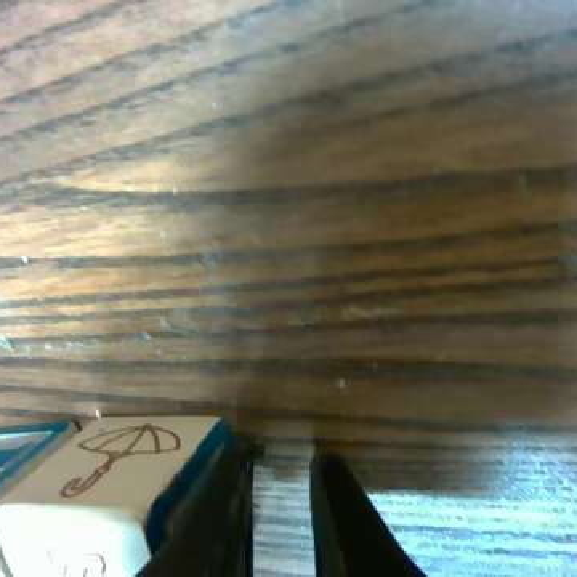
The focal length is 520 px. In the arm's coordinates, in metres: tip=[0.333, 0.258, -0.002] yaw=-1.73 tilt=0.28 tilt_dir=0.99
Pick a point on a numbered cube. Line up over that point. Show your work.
Numbered cube: at (82, 520)
Going straight down, the gripper lands at: (304, 456)
Offset right in the image ≈ -0.028 m
Offset up in the image ≈ 0.004 m
Image right, in the arm's axes = (cos(yaw), sin(yaw)) = (cos(-1.73), sin(-1.73)) = (-0.159, -0.987)
Image up, in the arm's axes = (-sin(yaw), cos(yaw)) = (0.987, -0.159)
Move = offset right × image right + offset up × image up = -0.028 × (-0.159, -0.987) + 0.004 × (0.987, -0.159) = (0.008, 0.027) m
Target = tip + move = (0.333, 0.258) + (0.008, 0.027) = (0.341, 0.285) m
Distance to move = √(0.008² + 0.027²) = 0.028 m
Already lined up (within 0.02 m)? 0.028 ≥ 0.02, so no
